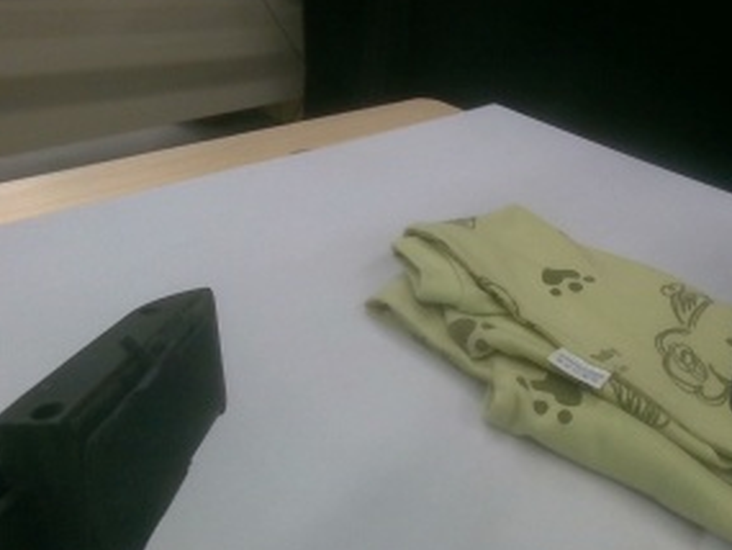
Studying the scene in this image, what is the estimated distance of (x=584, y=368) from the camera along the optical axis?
0.242 m

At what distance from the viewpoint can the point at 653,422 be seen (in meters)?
0.226

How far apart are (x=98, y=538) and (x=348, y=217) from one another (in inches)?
13.05

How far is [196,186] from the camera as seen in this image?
40.0 centimetres

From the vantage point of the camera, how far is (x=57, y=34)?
1338mm

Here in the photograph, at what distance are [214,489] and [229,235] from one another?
17.9 cm

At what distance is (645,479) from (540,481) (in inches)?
1.65

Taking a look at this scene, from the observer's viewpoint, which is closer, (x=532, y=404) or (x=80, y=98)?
(x=532, y=404)

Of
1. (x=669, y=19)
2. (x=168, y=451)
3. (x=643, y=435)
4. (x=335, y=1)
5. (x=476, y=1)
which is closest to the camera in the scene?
(x=168, y=451)

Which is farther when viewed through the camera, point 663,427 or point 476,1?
point 476,1

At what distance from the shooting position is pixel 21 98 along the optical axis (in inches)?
53.45

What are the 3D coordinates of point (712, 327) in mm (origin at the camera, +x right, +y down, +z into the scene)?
(180, 28, 273)

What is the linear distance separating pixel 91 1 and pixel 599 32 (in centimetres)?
115.1

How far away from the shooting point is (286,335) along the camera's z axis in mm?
287

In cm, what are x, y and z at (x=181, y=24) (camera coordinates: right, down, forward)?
(-47.2, -64.5, 148.2)

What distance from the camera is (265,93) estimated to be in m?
1.734

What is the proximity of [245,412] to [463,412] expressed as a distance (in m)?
0.097

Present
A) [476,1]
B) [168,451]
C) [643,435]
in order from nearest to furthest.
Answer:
[168,451] < [643,435] < [476,1]

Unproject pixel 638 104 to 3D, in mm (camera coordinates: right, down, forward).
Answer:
(392, -246, 766)

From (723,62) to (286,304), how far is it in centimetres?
66.9

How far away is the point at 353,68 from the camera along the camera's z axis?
1.396 m

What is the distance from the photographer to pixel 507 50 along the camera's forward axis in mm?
956

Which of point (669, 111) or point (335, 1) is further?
point (335, 1)
